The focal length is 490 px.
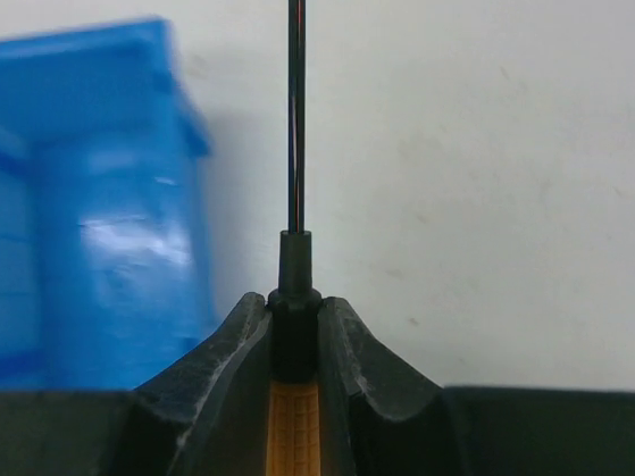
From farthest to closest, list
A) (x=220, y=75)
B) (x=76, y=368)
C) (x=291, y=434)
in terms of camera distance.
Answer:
(x=220, y=75), (x=76, y=368), (x=291, y=434)

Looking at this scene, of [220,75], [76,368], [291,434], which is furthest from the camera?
[220,75]

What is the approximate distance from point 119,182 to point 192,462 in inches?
12.97

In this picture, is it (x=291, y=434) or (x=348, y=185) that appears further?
(x=348, y=185)

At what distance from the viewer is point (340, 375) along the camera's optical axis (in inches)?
3.26

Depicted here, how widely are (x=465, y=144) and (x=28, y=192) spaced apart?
0.314m

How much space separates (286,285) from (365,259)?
0.221 m

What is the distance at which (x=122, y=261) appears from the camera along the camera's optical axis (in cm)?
34.1

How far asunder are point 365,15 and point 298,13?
25.4 cm

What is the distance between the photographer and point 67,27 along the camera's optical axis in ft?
1.182

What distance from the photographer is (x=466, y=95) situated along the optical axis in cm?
35.9

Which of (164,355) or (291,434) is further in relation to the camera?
(164,355)

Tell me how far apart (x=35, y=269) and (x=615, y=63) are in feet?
1.452

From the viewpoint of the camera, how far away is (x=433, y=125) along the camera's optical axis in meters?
0.357

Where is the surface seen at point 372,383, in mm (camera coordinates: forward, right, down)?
(78, 9, 23)

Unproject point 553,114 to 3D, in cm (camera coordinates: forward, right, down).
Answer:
(35.9, 17.0, -8.9)

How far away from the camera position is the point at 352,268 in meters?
0.345

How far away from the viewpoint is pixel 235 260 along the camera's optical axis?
1.130ft

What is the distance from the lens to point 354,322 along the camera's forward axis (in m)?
0.113

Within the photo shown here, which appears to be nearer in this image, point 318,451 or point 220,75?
point 318,451

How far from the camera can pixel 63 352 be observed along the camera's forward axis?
33.3cm

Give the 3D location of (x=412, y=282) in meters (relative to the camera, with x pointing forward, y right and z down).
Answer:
(0.345, 0.066, 0.031)

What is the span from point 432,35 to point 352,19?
0.195 feet
